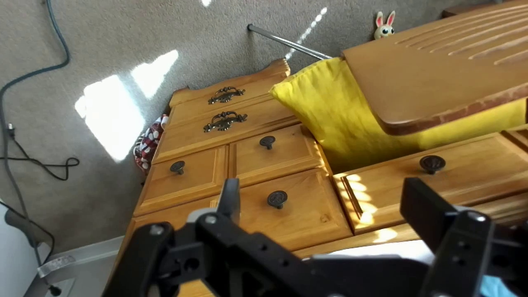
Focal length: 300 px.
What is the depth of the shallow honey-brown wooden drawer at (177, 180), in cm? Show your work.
Real span ≈ 17.6 cm
Opposite edges: (142, 191), (227, 167)
Span in the image = √((227 − 142)² + (191 − 167)²) = 88 px
Distance from the camera = focal length × real span / span in the image = 300 × 17.6 / 88 = 60.0 cm
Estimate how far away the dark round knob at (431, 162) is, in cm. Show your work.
Real span ≈ 2.9 cm
Opposite edges: (425, 156), (439, 170)
Span in the image = √((439 − 425)² + (170 − 156)²) = 20 px
Distance from the camera = focal length × real span / span in the image = 300 × 2.9 / 20 = 43.5 cm
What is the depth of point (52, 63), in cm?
92.5
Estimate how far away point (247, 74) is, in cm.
99.0
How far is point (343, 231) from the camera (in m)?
0.390
